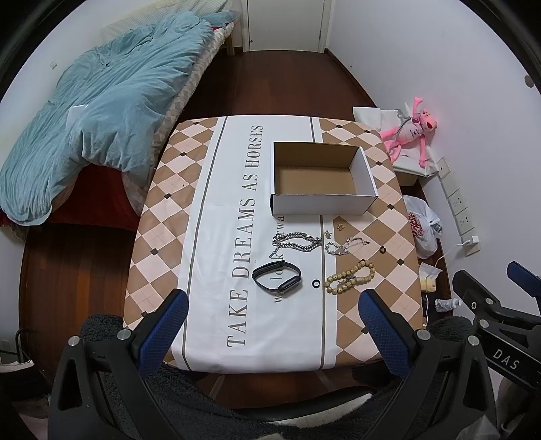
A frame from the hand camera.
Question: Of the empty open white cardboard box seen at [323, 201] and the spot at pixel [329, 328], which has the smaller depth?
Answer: The spot at pixel [329, 328].

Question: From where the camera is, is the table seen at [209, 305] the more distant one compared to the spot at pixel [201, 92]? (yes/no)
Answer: No.

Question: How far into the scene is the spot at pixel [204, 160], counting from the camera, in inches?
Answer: 17.6 in.

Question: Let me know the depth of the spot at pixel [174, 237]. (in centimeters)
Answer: 37.0 cm.

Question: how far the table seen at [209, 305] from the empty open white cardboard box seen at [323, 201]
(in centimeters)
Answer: 26.3 cm.

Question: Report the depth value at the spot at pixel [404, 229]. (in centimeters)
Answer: 37.8 cm.

